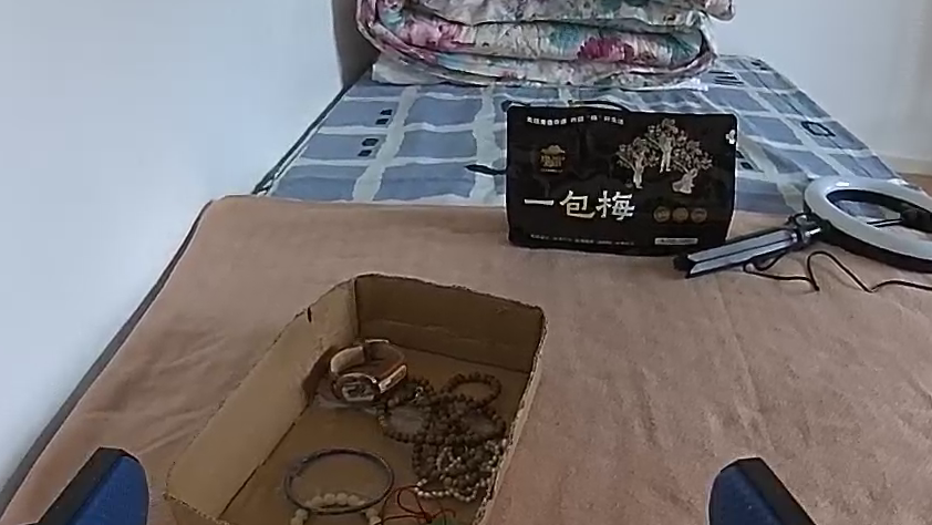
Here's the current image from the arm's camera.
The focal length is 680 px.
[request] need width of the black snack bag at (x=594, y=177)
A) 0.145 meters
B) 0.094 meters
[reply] A
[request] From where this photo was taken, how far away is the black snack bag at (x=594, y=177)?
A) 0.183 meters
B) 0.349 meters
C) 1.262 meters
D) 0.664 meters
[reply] D
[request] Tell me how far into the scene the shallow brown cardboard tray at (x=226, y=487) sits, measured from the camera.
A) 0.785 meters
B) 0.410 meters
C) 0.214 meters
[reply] B
